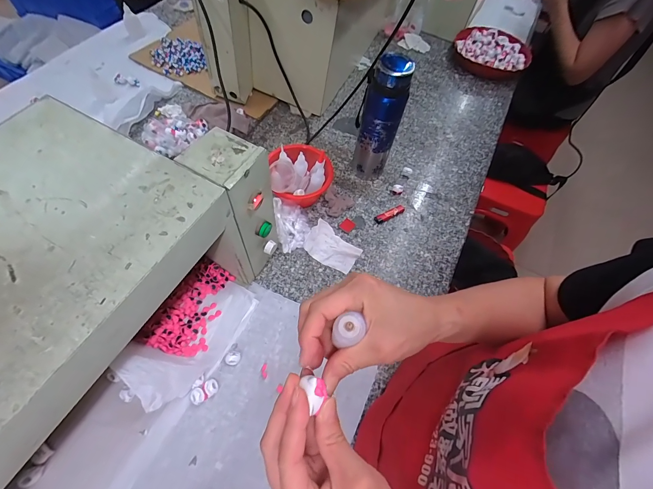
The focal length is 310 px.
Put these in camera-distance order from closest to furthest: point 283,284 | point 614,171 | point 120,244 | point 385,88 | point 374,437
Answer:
1. point 120,244
2. point 374,437
3. point 385,88
4. point 283,284
5. point 614,171

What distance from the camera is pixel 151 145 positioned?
2.433ft

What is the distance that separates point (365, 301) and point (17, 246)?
35.2 centimetres

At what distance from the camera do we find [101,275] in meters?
0.307

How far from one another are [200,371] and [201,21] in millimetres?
720

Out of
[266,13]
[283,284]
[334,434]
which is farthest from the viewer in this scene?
[266,13]

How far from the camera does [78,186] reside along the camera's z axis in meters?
0.353

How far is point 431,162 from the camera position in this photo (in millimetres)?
814

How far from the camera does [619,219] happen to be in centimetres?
126.4

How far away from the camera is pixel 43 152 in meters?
0.373

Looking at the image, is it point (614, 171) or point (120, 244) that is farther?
point (614, 171)

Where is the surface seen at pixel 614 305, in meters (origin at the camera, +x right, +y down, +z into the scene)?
(0.229, 0.048, 0.246)

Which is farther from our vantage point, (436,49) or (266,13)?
(436,49)

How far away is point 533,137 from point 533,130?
0.037 m

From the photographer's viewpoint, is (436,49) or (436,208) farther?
(436,49)

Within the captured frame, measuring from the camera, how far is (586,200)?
1.256 metres

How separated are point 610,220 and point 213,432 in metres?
1.603

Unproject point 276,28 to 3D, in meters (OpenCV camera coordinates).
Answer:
(-0.115, -0.498, 0.715)

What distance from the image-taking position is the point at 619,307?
0.238 meters

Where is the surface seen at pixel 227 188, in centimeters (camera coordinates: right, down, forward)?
(-12.0, -6.7, 37.6)

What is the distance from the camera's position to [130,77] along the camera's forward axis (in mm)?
869

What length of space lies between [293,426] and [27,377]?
0.238 metres

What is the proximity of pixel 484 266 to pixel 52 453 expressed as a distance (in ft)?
3.161
